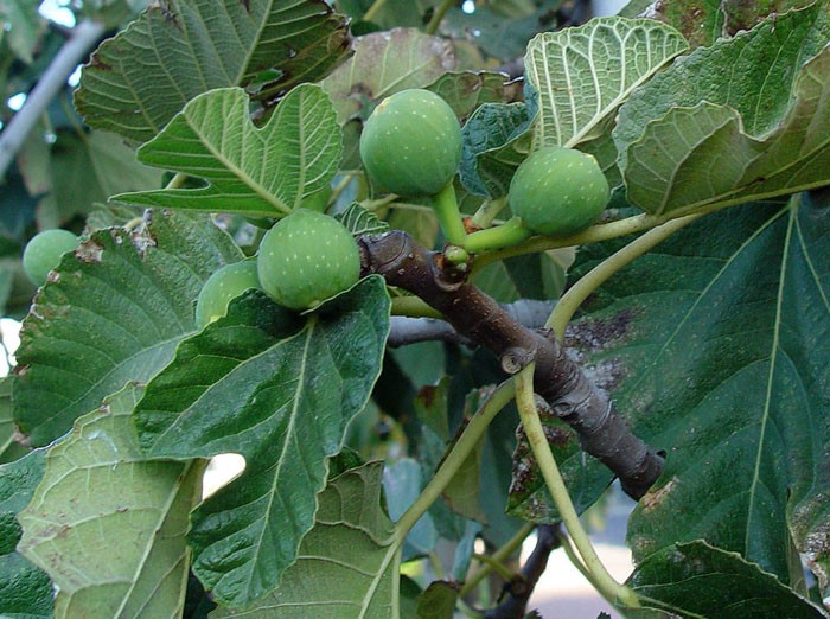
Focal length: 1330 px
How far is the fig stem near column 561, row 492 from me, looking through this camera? The camera is 43.9 centimetres from the fig stem near column 561, row 492.
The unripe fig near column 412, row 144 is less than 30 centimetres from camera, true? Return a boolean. False
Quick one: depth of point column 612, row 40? Point column 612, row 40 sits about 47.8 centimetres away.
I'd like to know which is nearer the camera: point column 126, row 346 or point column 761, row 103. Point column 761, row 103 is closer.
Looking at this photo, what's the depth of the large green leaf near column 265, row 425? 43.0 centimetres from the camera.
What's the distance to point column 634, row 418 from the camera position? 51.4 centimetres or so.
